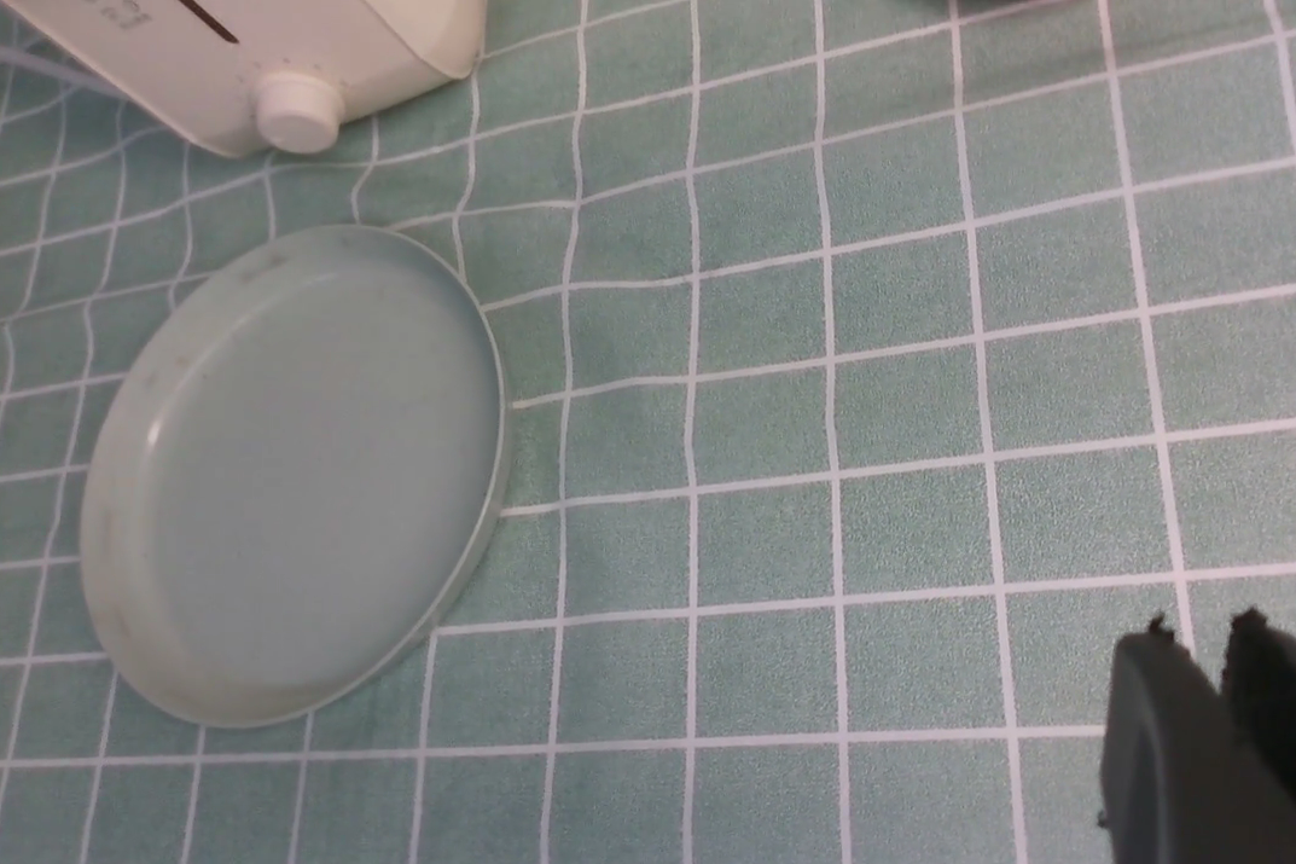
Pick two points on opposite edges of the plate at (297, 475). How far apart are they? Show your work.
Actual span ~ 19.5 cm
Opposite edges: (131, 684), (456, 276)
Span in pixels = sqrt((456 - 131)**2 + (684 - 276)**2) = 522 px
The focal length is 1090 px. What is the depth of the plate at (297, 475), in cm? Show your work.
Depth = focal length * actual span / span in pixels = 1090 * 19.5 / 522 = 40.7 cm
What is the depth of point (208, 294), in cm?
45.8
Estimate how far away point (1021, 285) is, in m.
0.34
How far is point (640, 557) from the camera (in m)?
0.36
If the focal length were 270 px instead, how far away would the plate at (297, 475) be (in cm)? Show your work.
Depth = focal length * actual span / span in pixels = 270 * 19.5 / 522 = 10.1 cm
